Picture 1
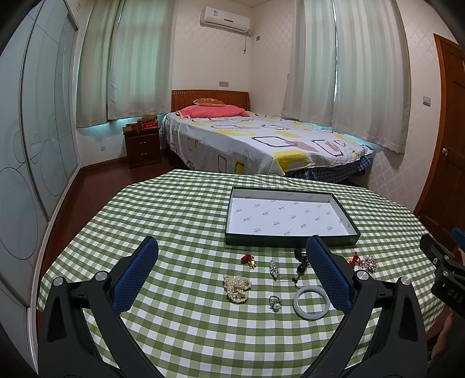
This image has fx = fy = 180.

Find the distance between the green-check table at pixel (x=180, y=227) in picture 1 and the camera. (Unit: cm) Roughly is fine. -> Approximately 41 centimeters.
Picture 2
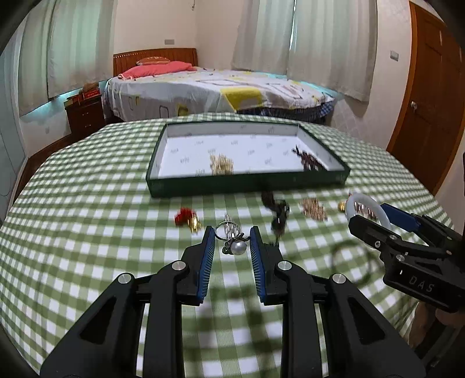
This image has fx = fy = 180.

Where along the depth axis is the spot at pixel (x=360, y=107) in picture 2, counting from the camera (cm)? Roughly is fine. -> Roughly 127 centimeters.
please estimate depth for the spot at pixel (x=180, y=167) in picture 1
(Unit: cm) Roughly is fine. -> Maybe 203 centimeters.
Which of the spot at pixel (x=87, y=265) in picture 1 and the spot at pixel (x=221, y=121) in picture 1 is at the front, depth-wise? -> That's the spot at pixel (x=87, y=265) in picture 1.
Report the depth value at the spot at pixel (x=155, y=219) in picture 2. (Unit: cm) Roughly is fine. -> Approximately 20 centimeters.
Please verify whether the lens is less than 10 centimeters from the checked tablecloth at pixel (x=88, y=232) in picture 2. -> No
